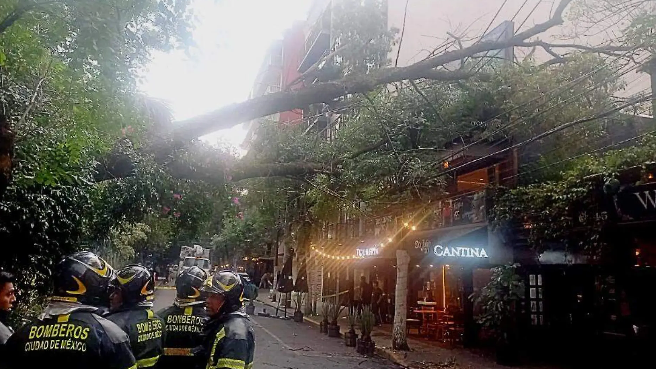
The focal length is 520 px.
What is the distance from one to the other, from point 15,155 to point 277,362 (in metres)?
7.54

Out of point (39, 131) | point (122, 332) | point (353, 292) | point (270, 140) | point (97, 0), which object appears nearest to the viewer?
point (122, 332)

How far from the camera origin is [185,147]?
28.7ft

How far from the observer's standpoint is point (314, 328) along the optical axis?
59.2 feet

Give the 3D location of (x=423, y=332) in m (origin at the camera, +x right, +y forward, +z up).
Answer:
(2.95, 16.01, -4.56)

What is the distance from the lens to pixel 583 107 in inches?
434

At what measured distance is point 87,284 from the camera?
2.97m

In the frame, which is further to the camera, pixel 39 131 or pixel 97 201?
pixel 97 201

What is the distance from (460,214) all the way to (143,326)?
11261mm

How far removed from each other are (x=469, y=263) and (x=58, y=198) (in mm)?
9601

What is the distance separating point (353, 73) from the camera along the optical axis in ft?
26.8

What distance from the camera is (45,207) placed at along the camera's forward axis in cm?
754

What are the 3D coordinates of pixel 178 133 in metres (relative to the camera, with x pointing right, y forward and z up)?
(-2.21, 7.67, 0.75)

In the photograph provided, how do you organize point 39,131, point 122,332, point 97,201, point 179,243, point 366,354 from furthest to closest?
point 179,243 → point 366,354 → point 97,201 → point 39,131 → point 122,332

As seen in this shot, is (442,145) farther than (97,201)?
Yes

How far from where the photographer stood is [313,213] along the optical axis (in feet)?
64.9

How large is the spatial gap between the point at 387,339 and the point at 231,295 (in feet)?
37.7

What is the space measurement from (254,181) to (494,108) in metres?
9.12

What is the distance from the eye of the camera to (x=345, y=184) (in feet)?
40.1

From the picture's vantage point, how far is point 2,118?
15.4 ft

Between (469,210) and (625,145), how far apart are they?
152 inches

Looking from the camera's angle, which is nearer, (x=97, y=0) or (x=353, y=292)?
(x=97, y=0)

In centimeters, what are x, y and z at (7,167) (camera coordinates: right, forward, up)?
(-296, 478, 15)
